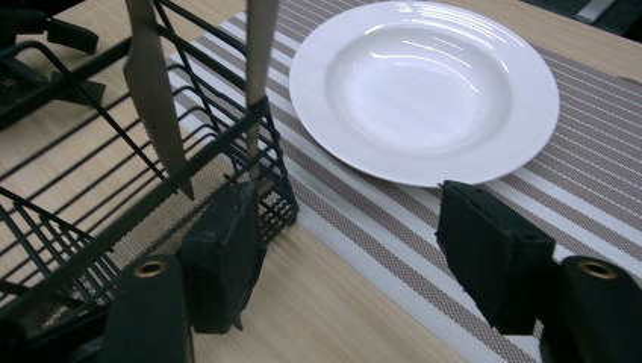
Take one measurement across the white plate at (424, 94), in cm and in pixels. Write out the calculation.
Real span: about 20.5 cm
Edge pixels: (291, 94), (557, 94)
Span in the image = 557 - 291 = 266 px
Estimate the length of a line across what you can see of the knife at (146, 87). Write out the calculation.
Real span: about 1.9 cm
Edge pixels: (130, 91), (169, 82)
Span in the image = sqrt((169 - 130)^2 + (91 - 82)^2) = 40 px
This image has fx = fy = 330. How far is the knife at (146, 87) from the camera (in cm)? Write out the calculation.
Distance from the camera = focal length * real span / span in the image = 330 * 1.9 / 40 = 15.7 cm
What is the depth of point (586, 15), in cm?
131.5
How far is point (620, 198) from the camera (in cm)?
24.2
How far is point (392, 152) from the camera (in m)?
0.245
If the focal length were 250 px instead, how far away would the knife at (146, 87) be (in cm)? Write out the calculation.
Distance from the camera = focal length * real span / span in the image = 250 * 1.9 / 40 = 11.9 cm
